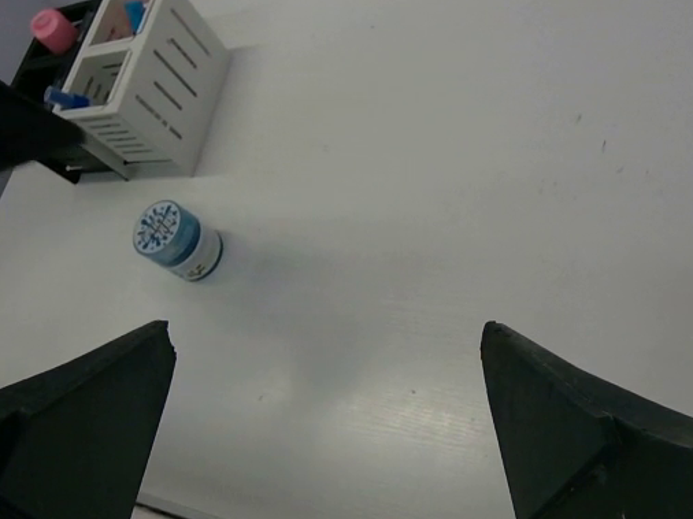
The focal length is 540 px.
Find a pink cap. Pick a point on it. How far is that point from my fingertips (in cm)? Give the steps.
Where the fingertips would meet: at (325, 335), depth ≈ 14.9 cm
Pink cap: at (52, 29), depth ≈ 63.7 cm
Forward = object depth - fingertip depth = 63.7 - 14.9 = 48.8 cm
Right of the fingertips ≈ -34.6 cm
Down from the fingertips ≈ -30.3 cm
Straight-line distance = √(forward² + right² + down²) = √(48.8² + (-34.6)² + (-30.3)²) = 67.1 cm
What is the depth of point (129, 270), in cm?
63.6
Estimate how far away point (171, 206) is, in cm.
54.6
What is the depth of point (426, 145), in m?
0.534
